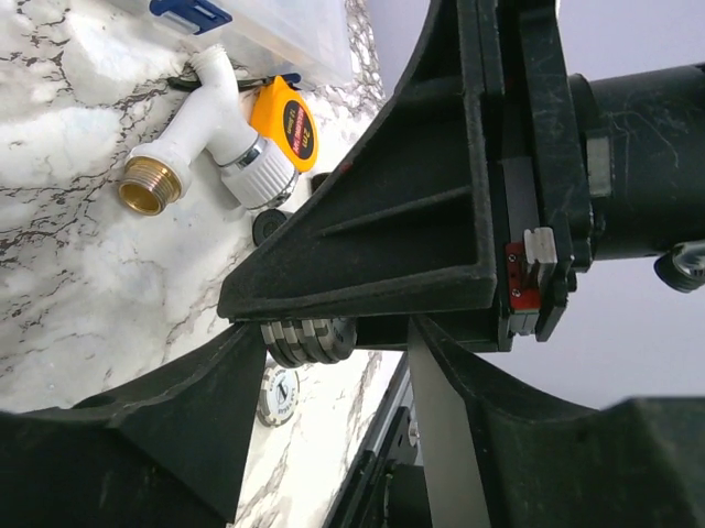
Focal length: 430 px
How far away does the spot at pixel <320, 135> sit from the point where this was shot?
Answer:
Roughly 14.6 inches from the viewpoint.
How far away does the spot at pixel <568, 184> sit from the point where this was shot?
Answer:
Roughly 4.0 inches from the viewpoint.
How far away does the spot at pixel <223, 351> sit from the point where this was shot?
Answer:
Roughly 4.1 inches from the viewpoint.
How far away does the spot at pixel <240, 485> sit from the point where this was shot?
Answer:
Roughly 4.6 inches from the viewpoint.
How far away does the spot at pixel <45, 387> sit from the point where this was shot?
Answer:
Roughly 6.1 inches from the viewpoint.
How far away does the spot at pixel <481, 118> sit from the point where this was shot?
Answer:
Roughly 4.6 inches from the viewpoint.
